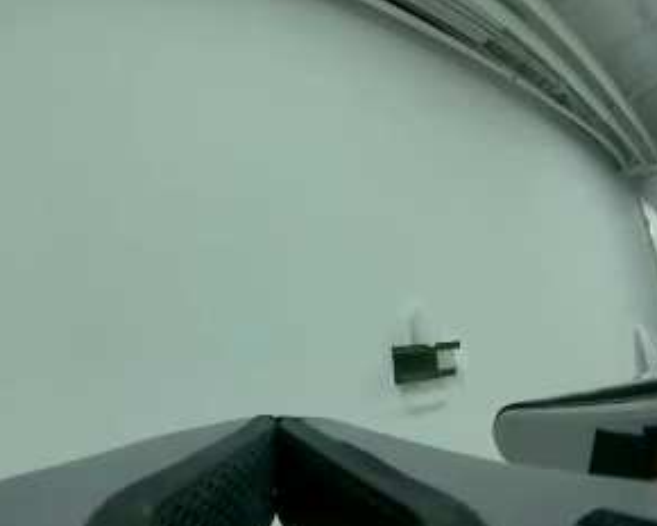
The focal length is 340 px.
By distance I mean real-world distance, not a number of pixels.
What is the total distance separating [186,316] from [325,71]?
898 mm

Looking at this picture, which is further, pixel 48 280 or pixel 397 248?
pixel 397 248

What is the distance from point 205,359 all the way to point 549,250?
64.99 inches

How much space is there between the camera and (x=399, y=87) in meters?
1.256

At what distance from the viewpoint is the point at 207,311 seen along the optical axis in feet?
2.208

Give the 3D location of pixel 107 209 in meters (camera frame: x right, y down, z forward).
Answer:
(-0.448, -0.109, 0.603)

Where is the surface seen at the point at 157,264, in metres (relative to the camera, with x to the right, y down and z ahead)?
(-0.345, 0.004, 0.638)

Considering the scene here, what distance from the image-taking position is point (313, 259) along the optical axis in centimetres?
84.5

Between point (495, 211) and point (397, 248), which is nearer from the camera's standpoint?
point (397, 248)

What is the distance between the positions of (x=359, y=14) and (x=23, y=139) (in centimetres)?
136.2

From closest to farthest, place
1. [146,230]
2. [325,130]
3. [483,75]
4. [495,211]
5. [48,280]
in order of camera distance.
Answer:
[48,280], [146,230], [325,130], [495,211], [483,75]

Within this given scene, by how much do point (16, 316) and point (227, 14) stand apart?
1.033 metres

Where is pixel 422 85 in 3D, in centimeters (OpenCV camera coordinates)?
(41.4, -74.4, 135.2)

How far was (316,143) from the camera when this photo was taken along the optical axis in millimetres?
945

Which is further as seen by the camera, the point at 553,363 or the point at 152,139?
the point at 553,363

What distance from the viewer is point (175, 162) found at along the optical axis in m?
0.708

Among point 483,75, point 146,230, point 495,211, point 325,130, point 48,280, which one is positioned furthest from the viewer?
point 483,75

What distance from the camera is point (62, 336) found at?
0.508 meters

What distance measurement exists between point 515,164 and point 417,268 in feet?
3.340

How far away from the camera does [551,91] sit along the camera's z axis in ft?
6.821

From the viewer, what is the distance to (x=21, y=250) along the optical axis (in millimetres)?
492

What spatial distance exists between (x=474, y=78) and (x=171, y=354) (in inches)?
76.02

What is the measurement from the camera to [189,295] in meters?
0.659
